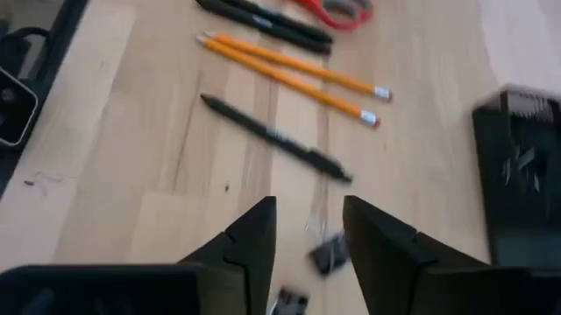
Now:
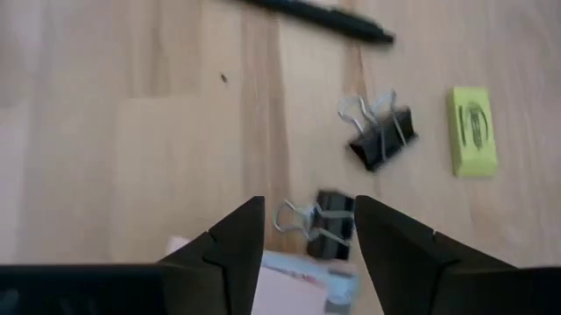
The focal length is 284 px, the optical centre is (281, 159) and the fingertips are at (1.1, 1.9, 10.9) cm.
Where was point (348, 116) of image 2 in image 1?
[312, 230]
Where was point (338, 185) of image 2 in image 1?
[298, 285]
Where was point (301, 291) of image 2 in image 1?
out of view
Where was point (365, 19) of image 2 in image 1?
[333, 162]
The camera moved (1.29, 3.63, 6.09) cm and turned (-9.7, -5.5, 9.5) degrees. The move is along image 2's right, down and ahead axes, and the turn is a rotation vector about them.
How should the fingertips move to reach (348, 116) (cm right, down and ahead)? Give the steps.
In image 1: (312, 230)
Lens distortion: small
Without the rotation = (312, 230) rotated by (9.7, 5.5, -9.5) degrees = (346, 173)
Disparity in y = 173 - 116 = 57 px
Pixels from centre = 173 - 159 = 14 px
Depth = (focal length * move down - pixels from centre * move ahead) / disparity = (284 * 3.63 - 14 * 6.09) / 57 = (1030.92 - 85.26) / 57 = 945.66 / 57 = 16.6 cm
Right of the camera = (x - centre x) * depth / focal length = (348 - 281) * 16.6 / 284 = 3.9 cm
Down from the camera = (y - centre y) * depth / focal length = (116 - 159) * 16.6 / 284 = -2.5 cm
From the fingertips = (right, down, depth) - fingertips = (3.9, -2.5, 16.6) - (1.1, 1.9, 10.9) = (2.8, -4.4, 5.7) cm
Between the fingers? no
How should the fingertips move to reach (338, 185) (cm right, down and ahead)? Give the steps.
In image 1: (298, 285)
Lens distortion: small
Without the rotation = (298, 285) rotated by (9.7, 5.5, -9.5) degrees = (340, 226)
Disparity in y = 226 - 185 = 41 px
Pixels from centre = 226 - 159 = 67 px
Depth = (focal length * move down - pixels from centre * move ahead) / disparity = (284 * 3.63 - 67 * 6.09) / 41 = (1030.92 - 408.03) / 41 = 622.89 / 41 = 15.2 cm
Right of the camera = (x - centre x) * depth / focal length = (338 - 281) * 15.2 / 284 = 3.1 cm
Down from the camera = (y - centre y) * depth / focal length = (185 - 159) * 15.2 / 284 = 1.4 cm
From the fingertips = (right, down, depth) - fingertips = (3.1, 1.4, 15.2) - (1.1, 1.9, 10.9) = (2.0, -0.5, 4.3) cm
Between the fingers? no
